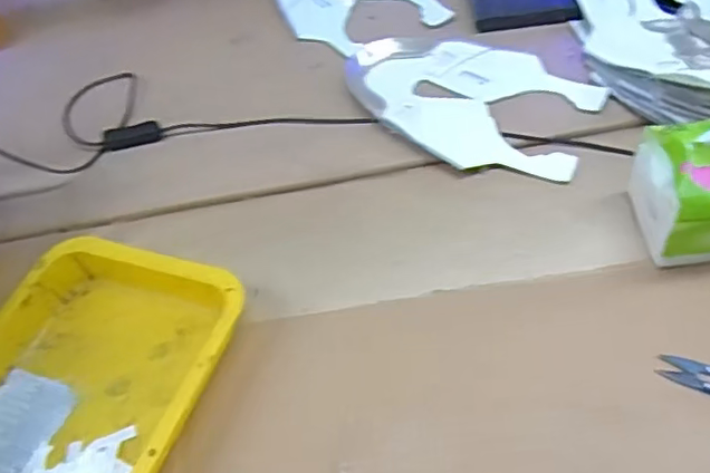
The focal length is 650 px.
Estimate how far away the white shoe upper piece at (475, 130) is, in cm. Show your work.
Opposite edges: (345, 61), (604, 107)
True span: about 27.6 cm
Span in pixels = sqrt((604 - 345)^2 + (107 - 61)^2) = 263 px
Distance = focal length * true span / span in pixels = 650 * 27.6 / 263 = 68.2 cm
